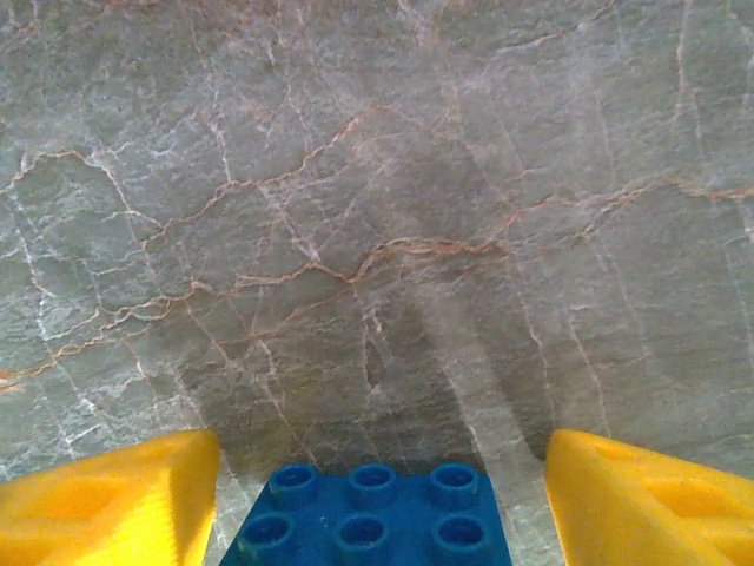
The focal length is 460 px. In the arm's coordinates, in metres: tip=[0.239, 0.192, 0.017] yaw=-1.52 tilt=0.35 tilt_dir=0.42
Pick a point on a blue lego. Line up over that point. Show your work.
Blue lego: at (368, 518)
Where the gripper would land: (383, 452)
Offset right in the image ≈ -0.001 m
Offset up in the image ≈ -0.003 m
Image right, in the arm's axes = (cos(yaw), sin(yaw)) = (cos(-1.52), sin(-1.52)) = (0.051, -0.999)
Image up, in the arm's axes = (-sin(yaw), cos(yaw)) = (0.999, 0.051)
Move = offset right * image right + offset up * image up = -0.001 * (0.051, -0.999) + (-0.003) * (0.999, 0.051) = (-0.003, 0.001) m
New position = tip + move = (0.239, 0.192) + (-0.003, 0.001) = (0.236, 0.193) m
Length of the move = sqrt((-0.003)^2 + 0.001^2) = 0.003 m
Already lined up (within 0.02 m)? 0.003 < 0.02, so yes
